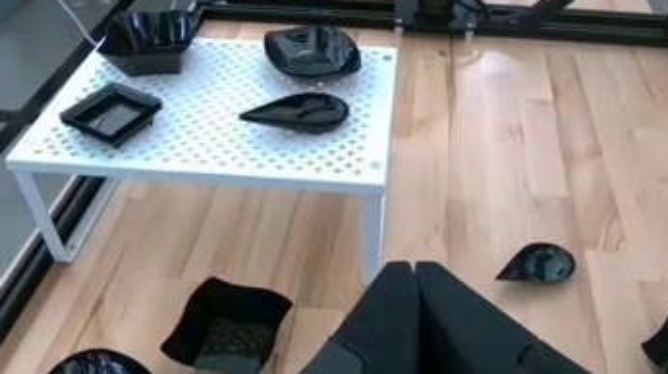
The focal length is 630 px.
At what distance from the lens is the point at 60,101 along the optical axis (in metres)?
0.577

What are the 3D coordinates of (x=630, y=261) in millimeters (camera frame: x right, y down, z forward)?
(294, 74, 606)

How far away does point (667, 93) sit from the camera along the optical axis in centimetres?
82.2

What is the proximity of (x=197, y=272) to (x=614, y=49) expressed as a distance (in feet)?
2.246

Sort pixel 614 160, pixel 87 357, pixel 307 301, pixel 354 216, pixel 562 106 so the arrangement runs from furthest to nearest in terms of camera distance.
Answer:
1. pixel 562 106
2. pixel 614 160
3. pixel 354 216
4. pixel 307 301
5. pixel 87 357

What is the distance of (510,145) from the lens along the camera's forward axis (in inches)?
29.31

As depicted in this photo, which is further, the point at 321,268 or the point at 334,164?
the point at 321,268

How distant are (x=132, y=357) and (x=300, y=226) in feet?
0.695

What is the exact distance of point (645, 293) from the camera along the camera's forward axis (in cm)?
57.7

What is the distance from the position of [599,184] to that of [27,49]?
2.481 metres

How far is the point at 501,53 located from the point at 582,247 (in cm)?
37.9

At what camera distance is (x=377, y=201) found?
51.3cm

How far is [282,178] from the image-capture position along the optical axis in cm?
50.4

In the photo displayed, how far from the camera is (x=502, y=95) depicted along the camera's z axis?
2.693ft

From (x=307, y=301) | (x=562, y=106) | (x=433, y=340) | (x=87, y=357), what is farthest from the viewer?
(x=562, y=106)

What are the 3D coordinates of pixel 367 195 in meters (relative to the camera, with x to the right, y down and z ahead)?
(0.028, 0.007, 0.511)

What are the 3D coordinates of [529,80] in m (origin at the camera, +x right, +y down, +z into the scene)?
(0.270, -0.147, 0.847)

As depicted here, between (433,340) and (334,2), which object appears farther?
(334,2)

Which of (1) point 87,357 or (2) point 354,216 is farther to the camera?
(2) point 354,216

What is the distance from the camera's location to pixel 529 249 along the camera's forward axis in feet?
1.956

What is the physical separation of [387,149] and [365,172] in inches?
1.35

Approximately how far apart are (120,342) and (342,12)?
62.0cm

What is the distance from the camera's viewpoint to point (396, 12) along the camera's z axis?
95.2 cm
